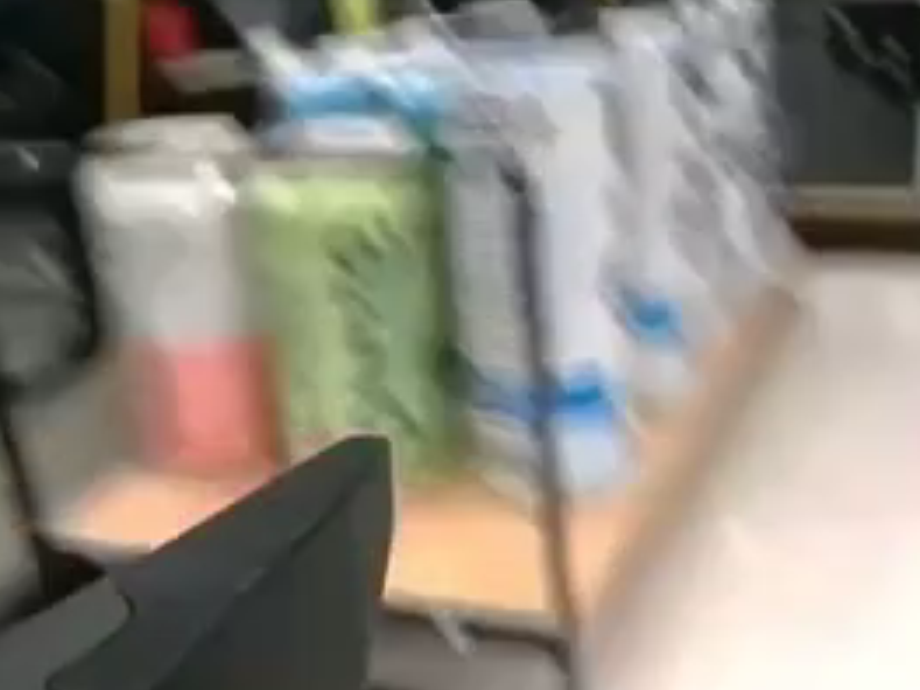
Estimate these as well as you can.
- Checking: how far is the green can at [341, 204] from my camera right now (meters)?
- Approx. 0.369 meters.
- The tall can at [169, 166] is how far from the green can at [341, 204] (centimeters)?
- Approx. 6.5 centimeters.
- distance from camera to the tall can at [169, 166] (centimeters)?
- Approx. 38.4 centimeters.
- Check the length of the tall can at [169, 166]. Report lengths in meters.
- Approx. 0.127 meters.
